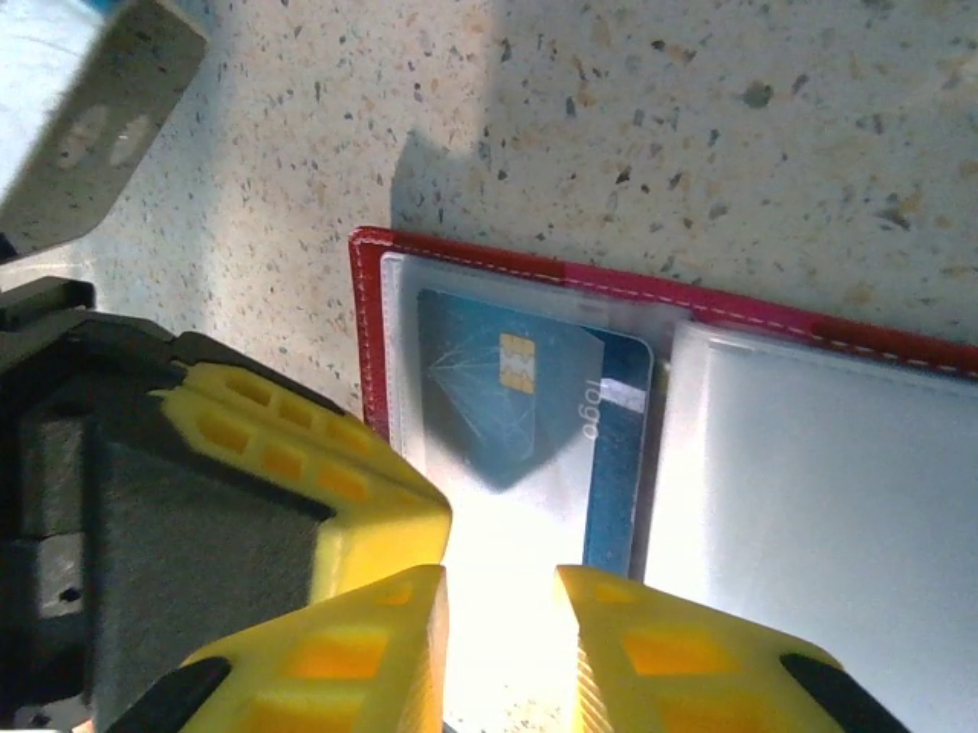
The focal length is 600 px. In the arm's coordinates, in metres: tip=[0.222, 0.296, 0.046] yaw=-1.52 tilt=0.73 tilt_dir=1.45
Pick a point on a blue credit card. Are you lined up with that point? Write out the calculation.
Blue credit card: at (527, 413)
Going straight down, the gripper lands at: (610, 507)
Gap right in the image: about -0.020 m
Gap up in the image: about 0.014 m
Image right, in the arm's axes = (cos(yaw), sin(yaw)) = (cos(-1.52), sin(-1.52)) = (0.051, -0.999)
Image up, in the arm's axes = (-sin(yaw), cos(yaw)) = (0.999, 0.051)
Move = gap right * image right + gap up * image up = -0.020 * (0.051, -0.999) + 0.014 * (0.999, 0.051) = (0.013, 0.021) m
Goal = tip + move = (0.222, 0.296) + (0.013, 0.021) = (0.235, 0.317) m
Distance to move = sqrt(0.013^2 + 0.021^2) = 0.025 m
Lined up (within 0.02 m)? 0.025 >= 0.02, so no
